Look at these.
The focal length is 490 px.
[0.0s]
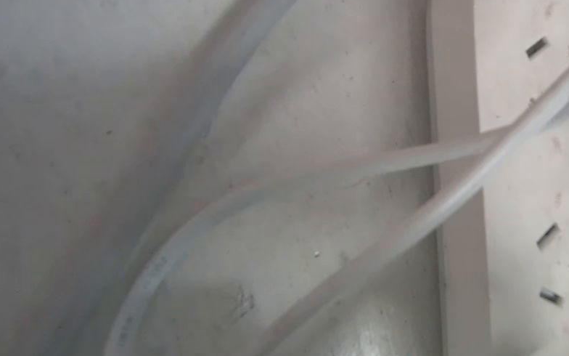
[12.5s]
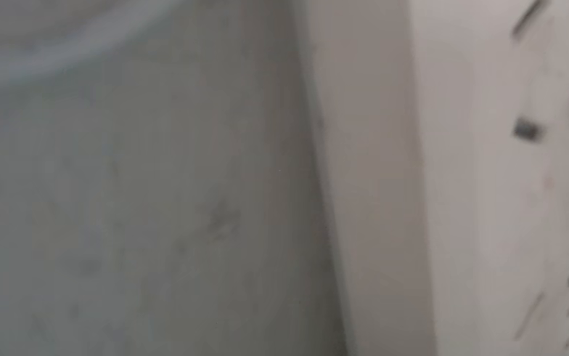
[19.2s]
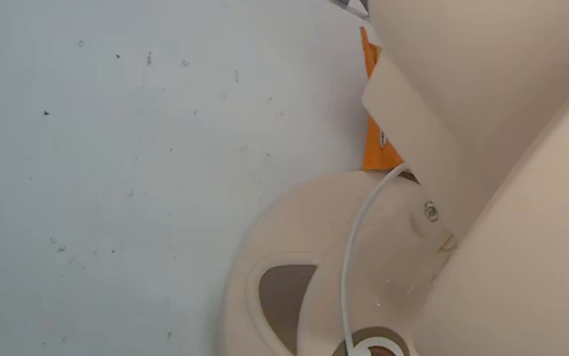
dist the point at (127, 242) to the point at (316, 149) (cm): 16
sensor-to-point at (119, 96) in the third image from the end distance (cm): 11
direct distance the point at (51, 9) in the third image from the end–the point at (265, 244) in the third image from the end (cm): 7
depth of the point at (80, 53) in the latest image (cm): 39
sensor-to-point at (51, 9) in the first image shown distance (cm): 11
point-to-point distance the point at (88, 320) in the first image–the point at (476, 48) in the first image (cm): 10
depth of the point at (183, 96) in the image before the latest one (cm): 8
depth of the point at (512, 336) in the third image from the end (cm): 12
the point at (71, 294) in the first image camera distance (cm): 12
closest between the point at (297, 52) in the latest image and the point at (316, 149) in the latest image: point at (316, 149) in the latest image
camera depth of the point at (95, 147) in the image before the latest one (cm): 7
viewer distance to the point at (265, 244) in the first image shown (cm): 13
